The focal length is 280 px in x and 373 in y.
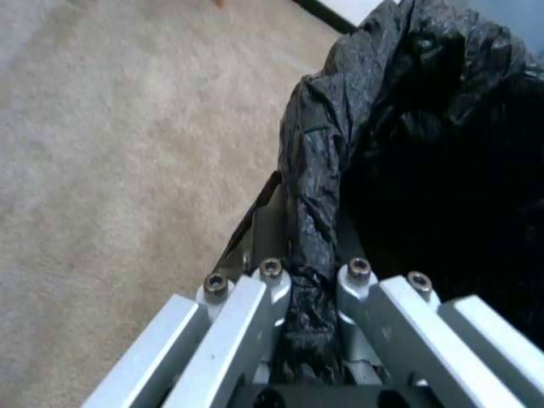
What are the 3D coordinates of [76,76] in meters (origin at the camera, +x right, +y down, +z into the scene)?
(-0.355, -0.172, 0.495)

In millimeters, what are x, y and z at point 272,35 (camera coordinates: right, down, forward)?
(-2, -420, 923)

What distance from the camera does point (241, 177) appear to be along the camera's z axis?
0.562 m

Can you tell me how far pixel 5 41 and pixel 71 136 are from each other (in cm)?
18.0

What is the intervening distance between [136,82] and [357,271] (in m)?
0.589

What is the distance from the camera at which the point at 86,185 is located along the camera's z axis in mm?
414

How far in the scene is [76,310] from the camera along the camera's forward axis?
33.7cm

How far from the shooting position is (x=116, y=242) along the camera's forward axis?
39.4 centimetres

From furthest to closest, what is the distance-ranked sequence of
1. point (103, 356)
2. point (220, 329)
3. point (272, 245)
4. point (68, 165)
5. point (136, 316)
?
point (68, 165), point (136, 316), point (103, 356), point (272, 245), point (220, 329)

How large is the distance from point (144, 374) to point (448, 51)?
0.180m

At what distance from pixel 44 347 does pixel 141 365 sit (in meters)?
0.348

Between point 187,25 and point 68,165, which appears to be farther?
point 187,25

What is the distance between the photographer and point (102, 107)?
1.604 ft

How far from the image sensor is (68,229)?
374 millimetres

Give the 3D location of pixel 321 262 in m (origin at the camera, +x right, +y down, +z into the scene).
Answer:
(0.017, 0.015, 0.094)

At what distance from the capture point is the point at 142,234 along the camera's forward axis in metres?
0.418

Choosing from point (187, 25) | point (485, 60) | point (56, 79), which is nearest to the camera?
point (485, 60)

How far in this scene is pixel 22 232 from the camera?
34.8cm

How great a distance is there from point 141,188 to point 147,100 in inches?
6.59

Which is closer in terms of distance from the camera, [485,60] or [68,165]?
[485,60]

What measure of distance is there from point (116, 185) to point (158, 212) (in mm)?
72

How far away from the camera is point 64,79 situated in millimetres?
481

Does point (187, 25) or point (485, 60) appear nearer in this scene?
point (485, 60)
